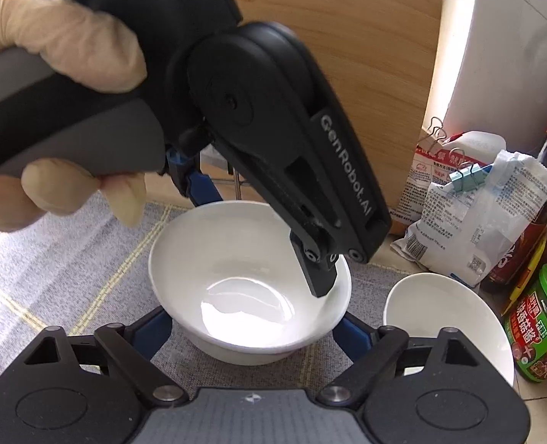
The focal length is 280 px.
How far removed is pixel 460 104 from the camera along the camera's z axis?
0.862ft

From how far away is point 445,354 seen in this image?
0.072m

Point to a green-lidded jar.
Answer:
[537, 327]

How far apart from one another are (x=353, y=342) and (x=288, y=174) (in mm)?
74

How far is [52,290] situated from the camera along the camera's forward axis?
0.531 ft

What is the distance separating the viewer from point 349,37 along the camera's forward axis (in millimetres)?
207

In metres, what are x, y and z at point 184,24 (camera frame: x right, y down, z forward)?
(-0.023, -0.056, 0.062)

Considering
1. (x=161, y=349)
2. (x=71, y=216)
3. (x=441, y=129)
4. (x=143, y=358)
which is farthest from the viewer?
(x=441, y=129)

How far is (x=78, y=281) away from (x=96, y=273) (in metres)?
0.017

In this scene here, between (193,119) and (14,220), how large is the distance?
72 mm

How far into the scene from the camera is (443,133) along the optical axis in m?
0.277

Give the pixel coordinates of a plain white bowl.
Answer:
(243, 273)

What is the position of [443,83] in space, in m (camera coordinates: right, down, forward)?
(0.215, -0.177, 0.279)

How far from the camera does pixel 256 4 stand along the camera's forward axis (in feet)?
0.676

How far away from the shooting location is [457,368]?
0.057 m

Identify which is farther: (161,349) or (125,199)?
(161,349)

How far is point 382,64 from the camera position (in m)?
0.211

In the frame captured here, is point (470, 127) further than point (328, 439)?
Yes

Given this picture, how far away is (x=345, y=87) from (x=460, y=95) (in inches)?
6.50
